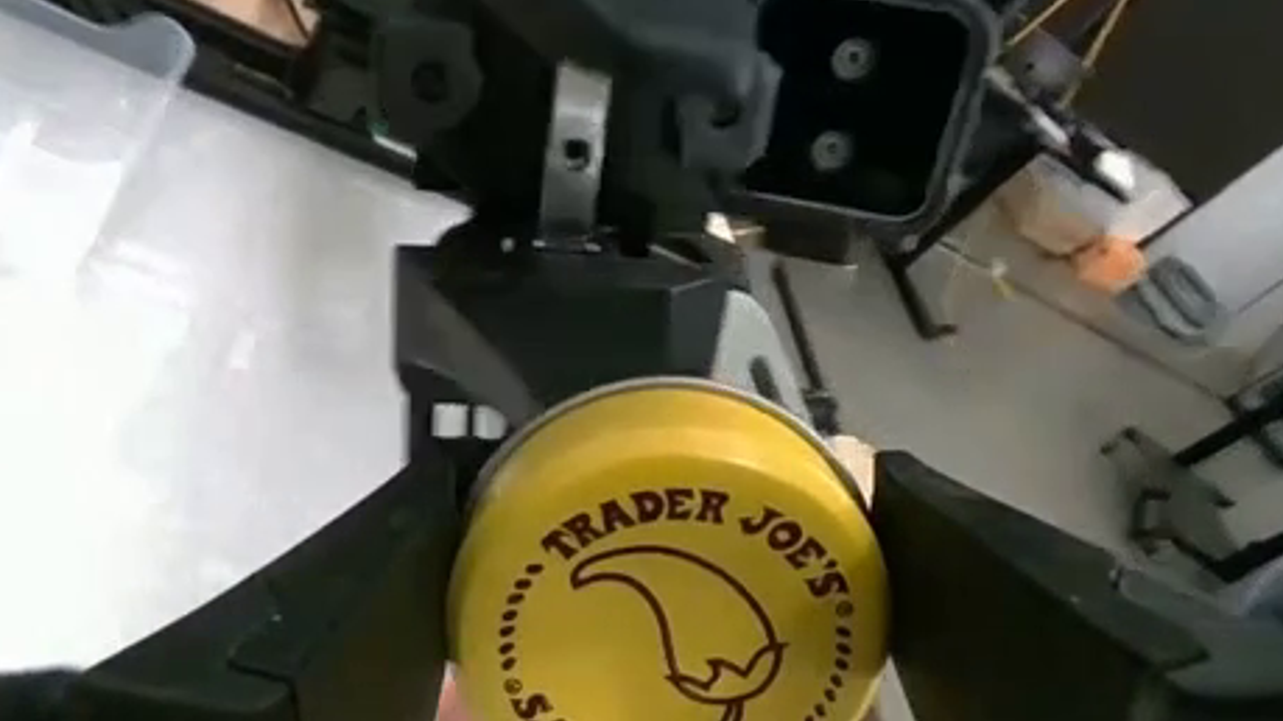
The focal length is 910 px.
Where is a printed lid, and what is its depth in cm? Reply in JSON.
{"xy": [669, 588], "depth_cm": 8.9}
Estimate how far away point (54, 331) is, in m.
0.423
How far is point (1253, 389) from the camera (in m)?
4.899
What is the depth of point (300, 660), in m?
0.060
